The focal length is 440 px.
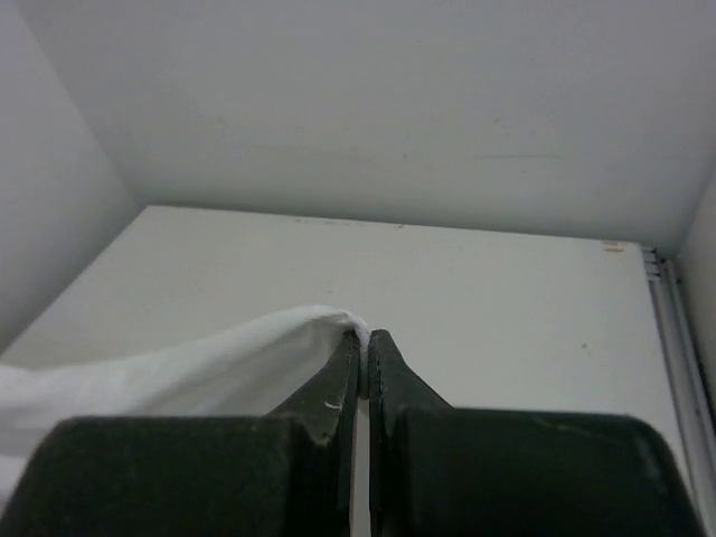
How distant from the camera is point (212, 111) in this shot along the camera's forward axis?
2.986ft

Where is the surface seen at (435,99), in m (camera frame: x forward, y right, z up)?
(0.758, 0.125, 0.298)

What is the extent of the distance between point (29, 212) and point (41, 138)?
16.1cm

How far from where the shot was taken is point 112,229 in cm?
113.4

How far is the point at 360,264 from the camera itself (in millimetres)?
854

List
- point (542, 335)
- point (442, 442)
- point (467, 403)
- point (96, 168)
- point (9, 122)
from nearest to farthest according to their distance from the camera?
point (442, 442) → point (467, 403) → point (542, 335) → point (9, 122) → point (96, 168)

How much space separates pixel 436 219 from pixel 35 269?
0.88 metres

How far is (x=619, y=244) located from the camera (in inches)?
31.97

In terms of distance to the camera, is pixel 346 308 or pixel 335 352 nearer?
pixel 335 352

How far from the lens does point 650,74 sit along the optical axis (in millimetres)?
640

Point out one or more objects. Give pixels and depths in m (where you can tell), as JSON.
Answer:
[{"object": "table", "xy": [503, 291], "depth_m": 0.763}, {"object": "white t-shirt", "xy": [190, 375]}]

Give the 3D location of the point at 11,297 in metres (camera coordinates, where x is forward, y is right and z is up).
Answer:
(0.915, -0.740, -0.054)

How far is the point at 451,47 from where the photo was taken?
69.3cm

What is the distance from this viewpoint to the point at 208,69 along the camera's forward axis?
2.769ft

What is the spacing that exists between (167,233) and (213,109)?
0.30 meters

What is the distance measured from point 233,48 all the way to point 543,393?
2.565ft

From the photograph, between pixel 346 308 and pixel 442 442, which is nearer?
pixel 442 442

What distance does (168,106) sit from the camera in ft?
3.06
